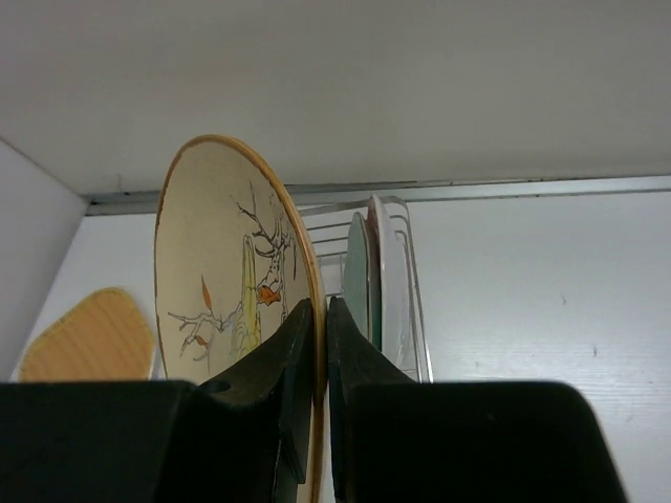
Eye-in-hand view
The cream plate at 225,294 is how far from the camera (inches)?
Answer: The depth is 8.8 in.
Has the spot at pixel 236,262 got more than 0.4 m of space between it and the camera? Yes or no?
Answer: no
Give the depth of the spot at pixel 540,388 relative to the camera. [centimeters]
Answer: 3.4 cm, roughly.
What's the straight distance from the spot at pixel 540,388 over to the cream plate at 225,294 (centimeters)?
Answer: I get 20.5 cm.
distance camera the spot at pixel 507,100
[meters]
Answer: 0.487 m or so.
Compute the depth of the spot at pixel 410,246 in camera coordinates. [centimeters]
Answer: 57.9 cm, roughly.
